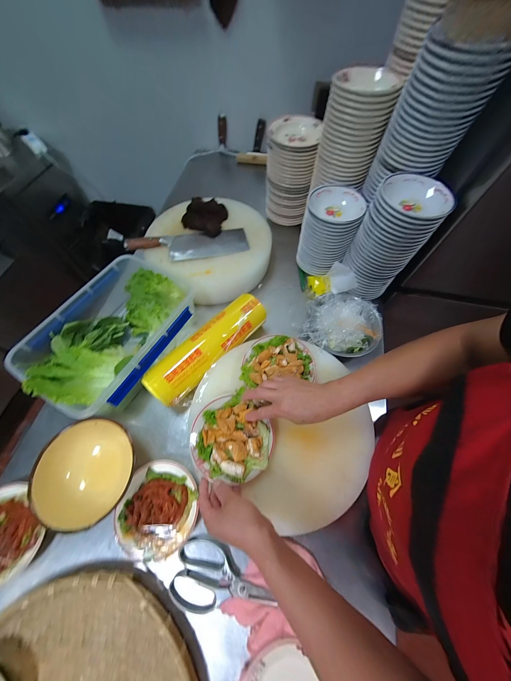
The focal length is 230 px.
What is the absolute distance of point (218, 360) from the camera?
506 millimetres

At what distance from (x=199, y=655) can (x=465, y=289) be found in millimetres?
881

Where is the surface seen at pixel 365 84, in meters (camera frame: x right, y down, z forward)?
(0.220, -0.513, 0.465)

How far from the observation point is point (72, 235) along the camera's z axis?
3.509 feet

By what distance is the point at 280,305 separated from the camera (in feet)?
2.124

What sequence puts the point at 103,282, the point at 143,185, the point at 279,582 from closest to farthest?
1. the point at 279,582
2. the point at 103,282
3. the point at 143,185

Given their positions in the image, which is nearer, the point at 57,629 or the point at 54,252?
the point at 57,629

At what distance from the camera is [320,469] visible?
43.0cm

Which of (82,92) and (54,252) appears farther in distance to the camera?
(54,252)

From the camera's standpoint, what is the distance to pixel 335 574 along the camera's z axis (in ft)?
1.336

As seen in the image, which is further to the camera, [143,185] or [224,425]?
[143,185]

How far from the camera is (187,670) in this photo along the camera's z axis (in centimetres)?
33.2

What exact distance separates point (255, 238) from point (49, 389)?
0.587 metres

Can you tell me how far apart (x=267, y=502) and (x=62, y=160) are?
4.786 ft

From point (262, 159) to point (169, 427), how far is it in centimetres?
95.9

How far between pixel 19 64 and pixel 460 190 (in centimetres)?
132.3

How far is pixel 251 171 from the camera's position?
90.8 cm

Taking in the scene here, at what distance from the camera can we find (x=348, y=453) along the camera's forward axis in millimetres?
439

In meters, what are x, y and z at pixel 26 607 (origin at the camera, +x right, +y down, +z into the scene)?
(-0.350, 0.408, 0.354)

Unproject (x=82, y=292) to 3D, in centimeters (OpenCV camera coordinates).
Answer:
(-39.0, -10.8, 52.2)

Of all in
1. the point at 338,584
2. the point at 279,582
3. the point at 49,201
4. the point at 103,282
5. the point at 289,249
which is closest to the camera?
the point at 279,582

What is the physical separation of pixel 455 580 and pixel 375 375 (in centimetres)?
23.6

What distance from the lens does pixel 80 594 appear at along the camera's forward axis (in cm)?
38.1
